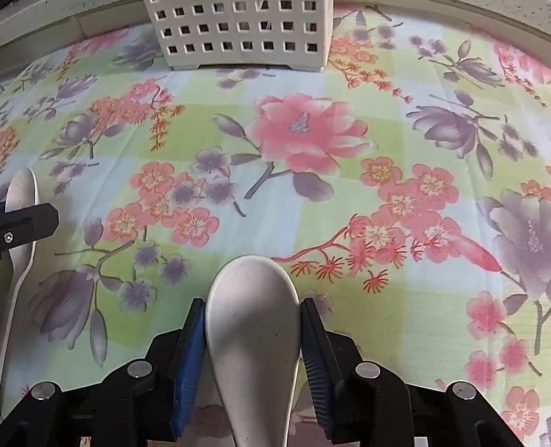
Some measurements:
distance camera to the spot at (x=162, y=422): 6cm
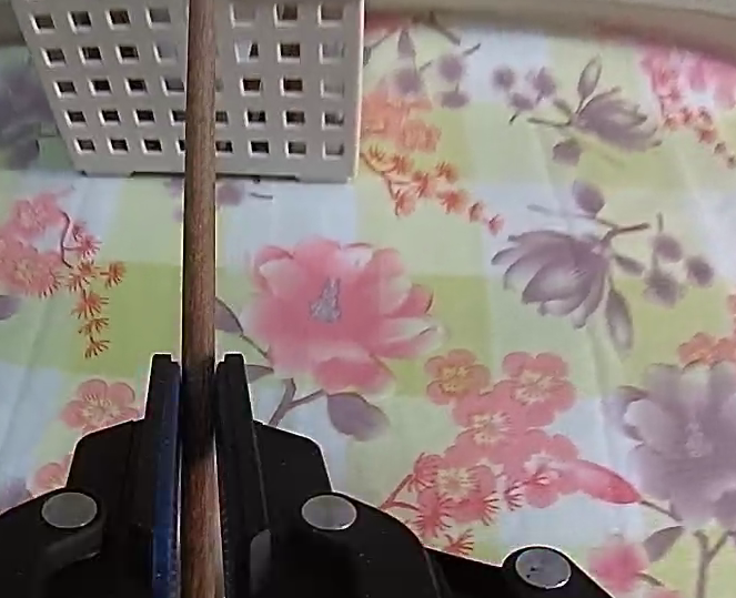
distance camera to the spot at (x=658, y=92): 37cm
